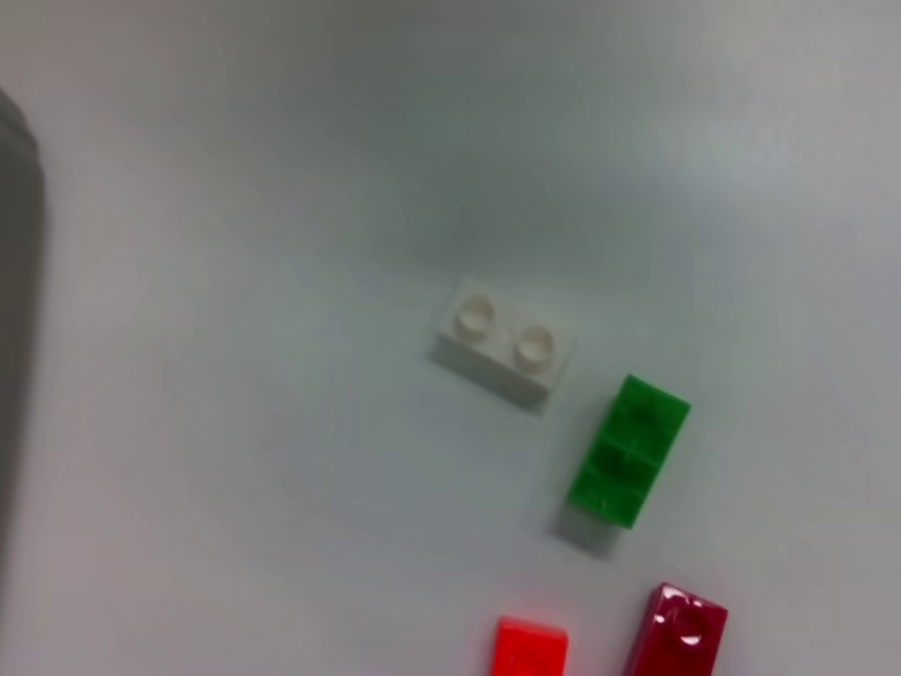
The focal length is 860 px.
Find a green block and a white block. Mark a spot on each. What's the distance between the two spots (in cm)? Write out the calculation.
Green block: at (627, 454), depth: about 19.6 cm
White block: at (504, 345), depth: about 20.6 cm
Difference across the image: about 3.7 cm
Depth difference = 20.6 - 19.6 = 1.0 cm
Total distance = sqrt(difference across the image^2 + depth difference^2) = sqrt(3.7^2 + 1.0^2) = 3.8 cm
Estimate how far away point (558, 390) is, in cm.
21.1
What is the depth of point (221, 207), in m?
0.227
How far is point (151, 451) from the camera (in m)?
0.215
